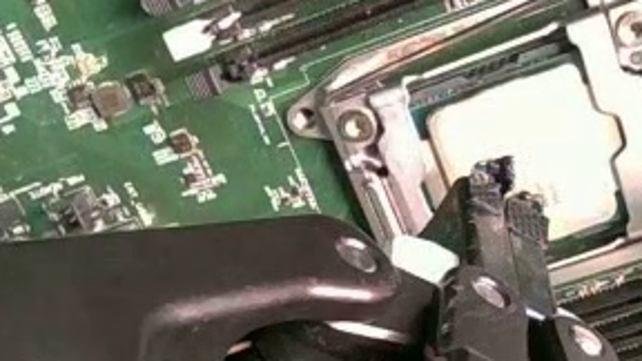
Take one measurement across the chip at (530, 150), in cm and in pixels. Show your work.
Real size ≈ 4.3 cm
Opposite edges: (503, 82), (566, 239)
Size in pixels = √((566 - 503)² + (239 - 82)²) = 169 px
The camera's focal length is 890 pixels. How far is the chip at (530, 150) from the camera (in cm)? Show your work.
Distance from the camera = focal length · real size / size in pixels = 890 · 4.3 / 169 = 22.6 cm
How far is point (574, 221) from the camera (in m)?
0.224
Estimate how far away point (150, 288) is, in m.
0.090
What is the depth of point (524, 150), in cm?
21.6
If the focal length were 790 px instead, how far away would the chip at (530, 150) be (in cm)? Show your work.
Distance from the camera = focal length · real size / size in pixels = 790 · 4.3 / 169 = 20.1 cm
